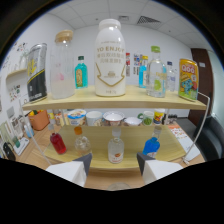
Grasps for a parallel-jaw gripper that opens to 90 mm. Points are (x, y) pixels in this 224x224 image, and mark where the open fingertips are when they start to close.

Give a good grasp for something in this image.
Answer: [[72, 140], [88, 136]]

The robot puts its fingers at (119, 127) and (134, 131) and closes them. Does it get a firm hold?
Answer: No

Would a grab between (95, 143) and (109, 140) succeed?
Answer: No

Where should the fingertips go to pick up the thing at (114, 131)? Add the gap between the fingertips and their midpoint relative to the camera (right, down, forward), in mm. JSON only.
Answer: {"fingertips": [[107, 140], [125, 140]], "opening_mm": 40, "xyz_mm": [9, 62, 186]}

